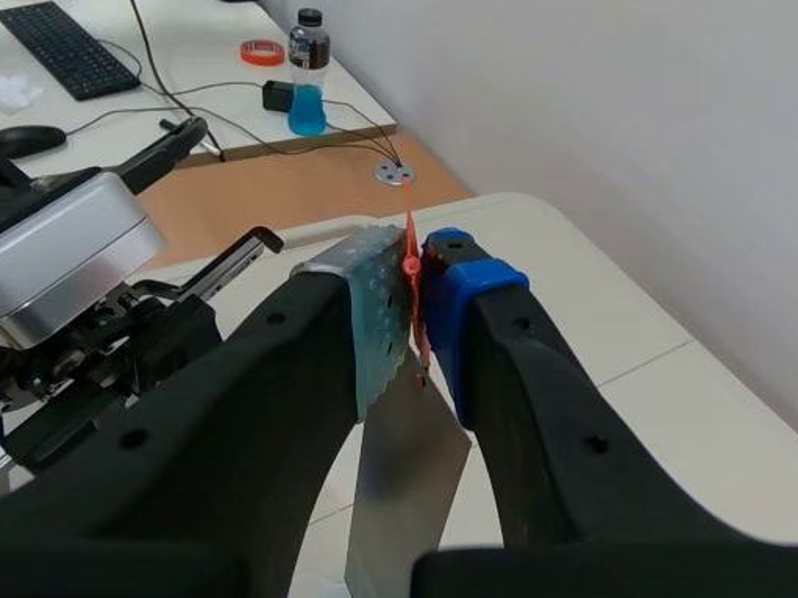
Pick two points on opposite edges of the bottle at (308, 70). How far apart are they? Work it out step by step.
Real size ≈ 22.9 cm
Opposite edges: (307, 136), (310, 8)
Size in pixels = √((310 − 307)² + (136 − 8)²) = 128 px
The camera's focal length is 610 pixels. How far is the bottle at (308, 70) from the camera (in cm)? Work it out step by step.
Distance from the camera = focal length × real size ÷ size in pixels = 610 × 22.9 ÷ 128 = 109.1 cm
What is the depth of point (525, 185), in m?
0.970
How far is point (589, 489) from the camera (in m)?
0.060
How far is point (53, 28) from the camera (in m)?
1.217
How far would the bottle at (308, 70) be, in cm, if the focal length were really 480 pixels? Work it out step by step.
Distance from the camera = focal length × real size ÷ size in pixels = 480 × 22.9 ÷ 128 = 85.9 cm
